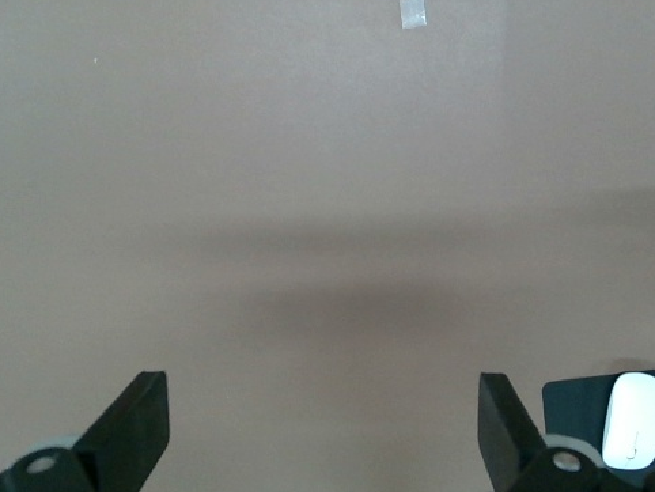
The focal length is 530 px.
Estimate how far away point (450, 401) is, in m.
0.58
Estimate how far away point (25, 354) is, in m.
0.59
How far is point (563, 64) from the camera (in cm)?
52.5
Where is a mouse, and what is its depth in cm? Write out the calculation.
Location: (633, 420)
Edges: (628, 469), (642, 373)
Apparent size = √((642 − 628)² + (469 − 373)²) = 97 px
True size ≈ 10.7 cm
Depth = focal length × true size ÷ apparent size = 530 × 10.7 ÷ 97 = 58.5 cm
